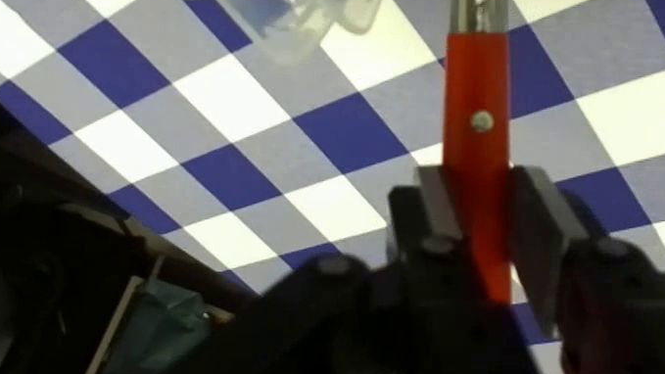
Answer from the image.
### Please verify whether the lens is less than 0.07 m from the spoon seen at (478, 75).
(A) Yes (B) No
(B) No

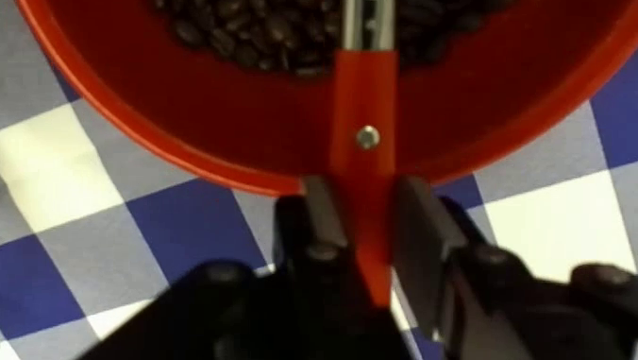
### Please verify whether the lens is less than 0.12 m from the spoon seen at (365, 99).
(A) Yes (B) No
(B) No

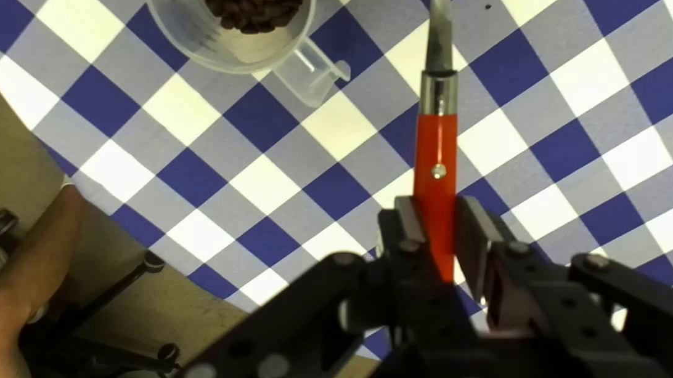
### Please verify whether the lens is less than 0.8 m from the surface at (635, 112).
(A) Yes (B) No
(A) Yes

